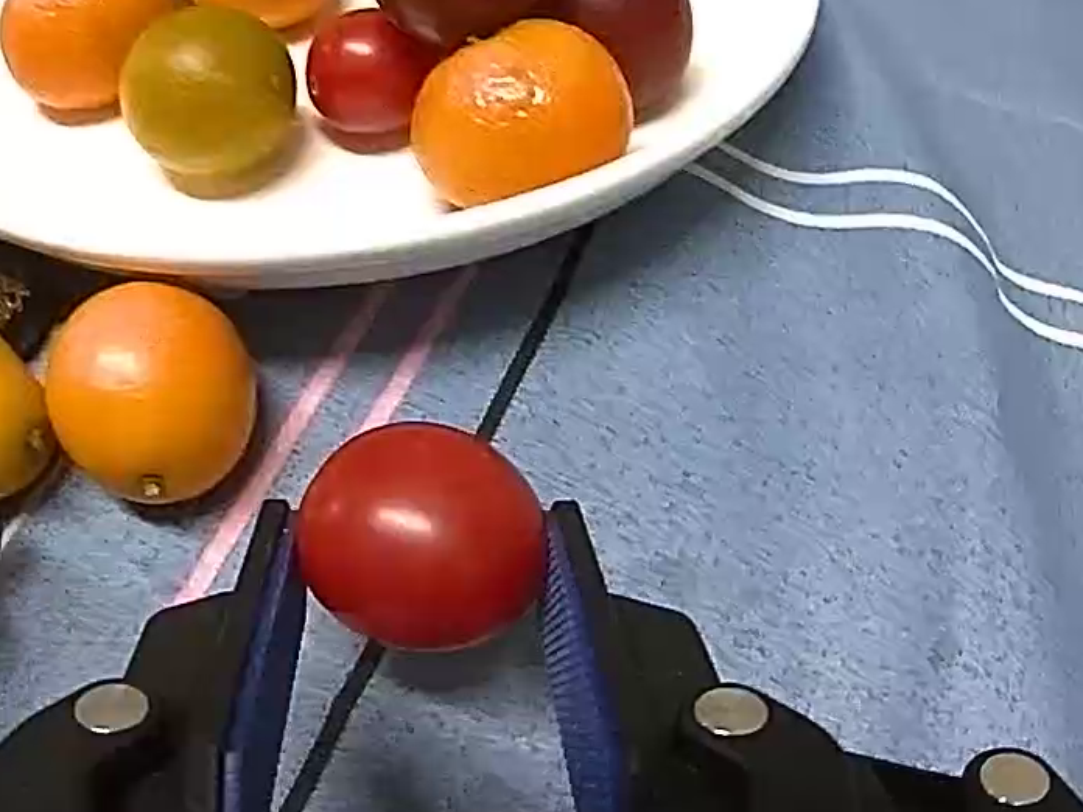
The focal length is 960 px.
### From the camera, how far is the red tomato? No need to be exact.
11 centimetres.

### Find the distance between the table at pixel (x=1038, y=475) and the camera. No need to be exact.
15 centimetres.

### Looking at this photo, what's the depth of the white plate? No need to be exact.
18 centimetres.

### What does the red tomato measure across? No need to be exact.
3 centimetres.

